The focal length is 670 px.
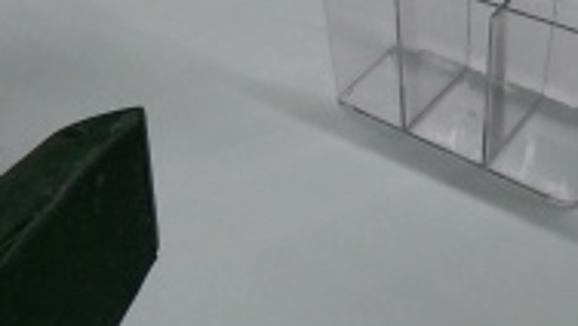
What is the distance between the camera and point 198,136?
322 mm

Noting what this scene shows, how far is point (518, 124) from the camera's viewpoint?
247 mm

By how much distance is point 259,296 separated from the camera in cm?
25.6

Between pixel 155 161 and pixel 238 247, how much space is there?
2.68 inches

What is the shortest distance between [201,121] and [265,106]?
1.25 inches

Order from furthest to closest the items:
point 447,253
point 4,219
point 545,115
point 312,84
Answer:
point 312,84 > point 447,253 > point 545,115 > point 4,219

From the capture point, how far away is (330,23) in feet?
0.94

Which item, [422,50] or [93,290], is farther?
[422,50]

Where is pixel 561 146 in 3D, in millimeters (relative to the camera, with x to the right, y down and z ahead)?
(102, -6, 240)

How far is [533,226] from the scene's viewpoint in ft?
0.84

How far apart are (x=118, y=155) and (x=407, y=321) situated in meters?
0.17

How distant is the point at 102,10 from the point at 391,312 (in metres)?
0.27

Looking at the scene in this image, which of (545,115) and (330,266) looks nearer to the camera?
(545,115)

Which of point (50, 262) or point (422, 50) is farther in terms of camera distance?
point (422, 50)

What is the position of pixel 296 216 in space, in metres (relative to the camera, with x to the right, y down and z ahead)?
(0.004, 0.022, 0.279)

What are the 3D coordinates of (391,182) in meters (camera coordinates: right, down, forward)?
(0.044, 0.008, 0.284)

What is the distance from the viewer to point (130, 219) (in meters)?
0.09

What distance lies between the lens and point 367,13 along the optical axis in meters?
0.27

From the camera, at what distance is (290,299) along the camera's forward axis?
25.3 centimetres

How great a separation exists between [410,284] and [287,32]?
177 mm

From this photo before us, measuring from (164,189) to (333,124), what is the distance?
81 mm

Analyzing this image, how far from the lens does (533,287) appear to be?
23.8 cm

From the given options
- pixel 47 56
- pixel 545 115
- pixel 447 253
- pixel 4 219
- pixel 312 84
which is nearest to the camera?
pixel 4 219
